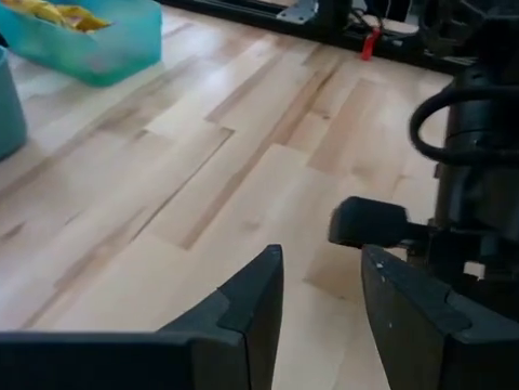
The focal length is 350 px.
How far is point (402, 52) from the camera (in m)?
0.529
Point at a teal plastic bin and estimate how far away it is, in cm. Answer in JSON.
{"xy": [102, 55], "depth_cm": 39.5}
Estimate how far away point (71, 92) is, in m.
0.405
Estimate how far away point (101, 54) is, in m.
0.395
